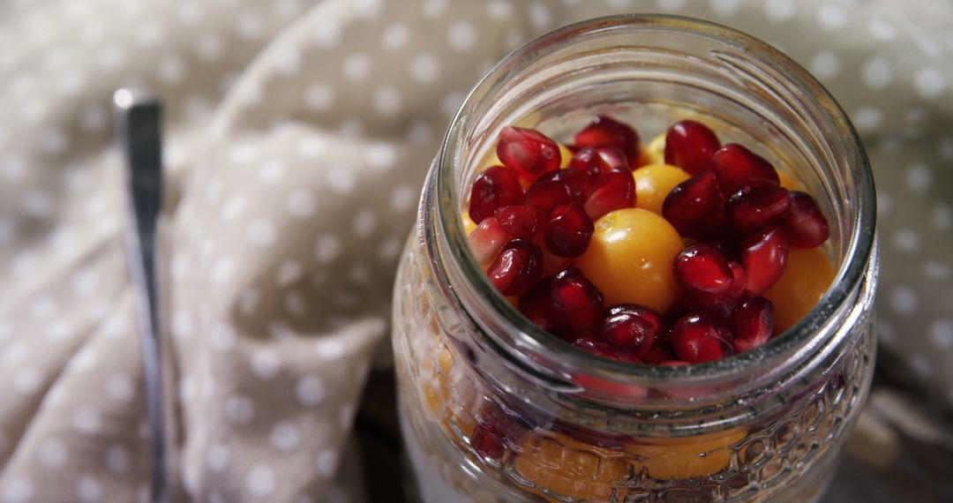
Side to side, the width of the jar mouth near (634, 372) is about 6.4 cm.
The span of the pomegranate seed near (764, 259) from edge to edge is 0.7 cm.
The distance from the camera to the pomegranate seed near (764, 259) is 21.8 cm.
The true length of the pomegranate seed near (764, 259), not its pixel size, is 1.1 cm.
